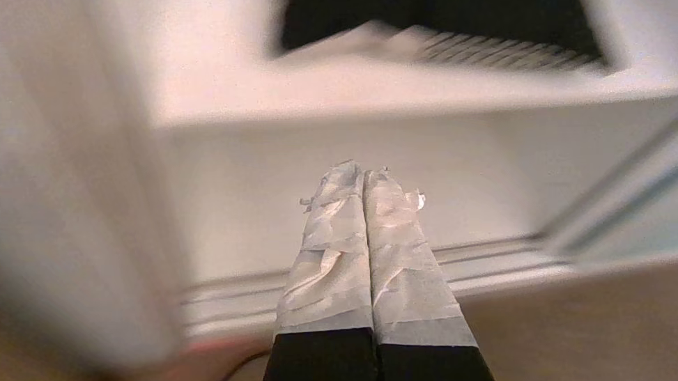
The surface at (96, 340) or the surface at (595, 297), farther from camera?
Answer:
The surface at (595, 297)
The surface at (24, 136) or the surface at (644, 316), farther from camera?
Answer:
The surface at (644, 316)
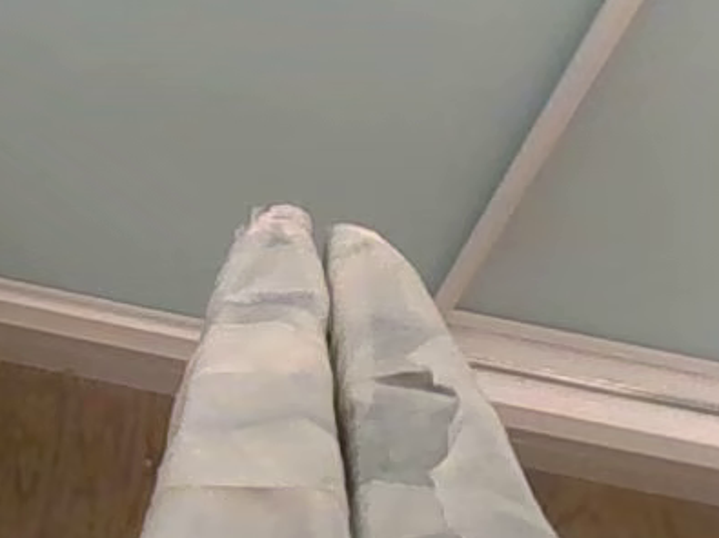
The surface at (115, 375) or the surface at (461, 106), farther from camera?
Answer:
The surface at (115, 375)
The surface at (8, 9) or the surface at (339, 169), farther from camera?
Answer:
The surface at (339, 169)
